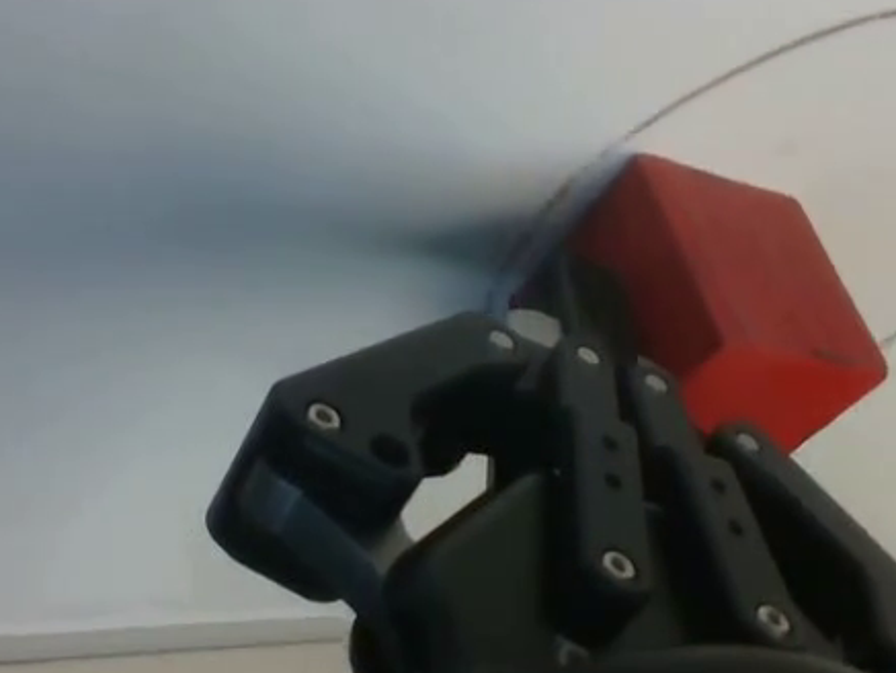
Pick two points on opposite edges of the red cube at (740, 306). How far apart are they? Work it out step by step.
True size ≈ 6.6 cm
Edge pixels: (632, 161), (828, 422)
Size in the image = √((828 - 632)² + (422 - 161)²) = 326 px
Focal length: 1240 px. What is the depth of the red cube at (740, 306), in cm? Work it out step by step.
Depth = focal length × true size / size in the image = 1240 × 6.6 / 326 = 25.1 cm
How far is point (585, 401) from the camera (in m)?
0.18
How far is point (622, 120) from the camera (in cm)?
25.0
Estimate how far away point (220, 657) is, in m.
0.45
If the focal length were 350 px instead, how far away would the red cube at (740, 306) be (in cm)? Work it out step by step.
Depth = focal length × true size / size in the image = 350 × 6.6 / 326 = 7.1 cm
